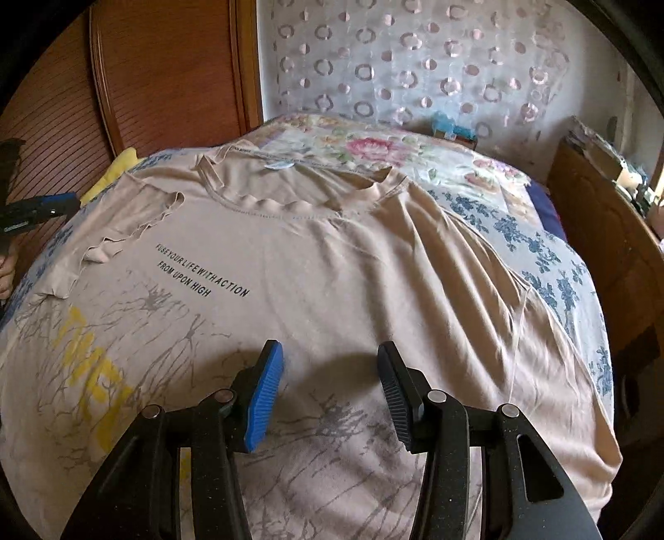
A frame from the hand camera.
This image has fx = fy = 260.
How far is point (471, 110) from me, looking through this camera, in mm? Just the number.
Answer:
1318
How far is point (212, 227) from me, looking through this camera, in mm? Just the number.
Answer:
197
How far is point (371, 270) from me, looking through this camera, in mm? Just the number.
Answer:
169
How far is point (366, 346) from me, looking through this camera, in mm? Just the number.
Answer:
135
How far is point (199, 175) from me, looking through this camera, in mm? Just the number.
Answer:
259
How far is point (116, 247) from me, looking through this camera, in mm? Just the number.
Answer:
185
